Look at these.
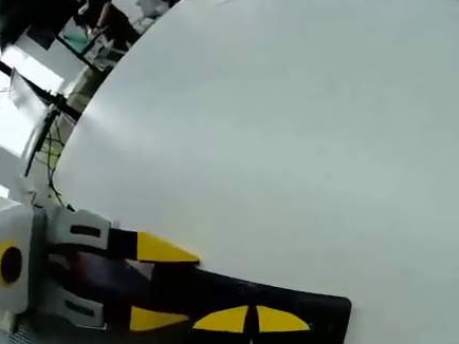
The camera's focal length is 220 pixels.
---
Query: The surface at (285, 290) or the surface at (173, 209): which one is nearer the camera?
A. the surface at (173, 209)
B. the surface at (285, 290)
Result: B.
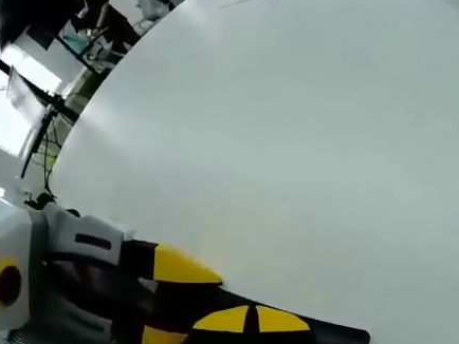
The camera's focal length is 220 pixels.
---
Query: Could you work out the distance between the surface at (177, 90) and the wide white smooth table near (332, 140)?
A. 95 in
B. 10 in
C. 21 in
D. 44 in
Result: B.
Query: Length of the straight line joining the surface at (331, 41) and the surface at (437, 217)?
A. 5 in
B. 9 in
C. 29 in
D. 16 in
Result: B.
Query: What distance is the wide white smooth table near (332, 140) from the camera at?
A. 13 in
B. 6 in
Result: B.
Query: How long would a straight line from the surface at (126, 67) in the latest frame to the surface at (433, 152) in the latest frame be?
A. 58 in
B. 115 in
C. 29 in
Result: C.
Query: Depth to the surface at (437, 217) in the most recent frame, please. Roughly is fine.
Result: 4 in.
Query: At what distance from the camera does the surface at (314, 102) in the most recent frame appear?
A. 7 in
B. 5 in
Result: A.
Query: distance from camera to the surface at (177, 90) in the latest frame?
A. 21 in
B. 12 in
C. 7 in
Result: B.
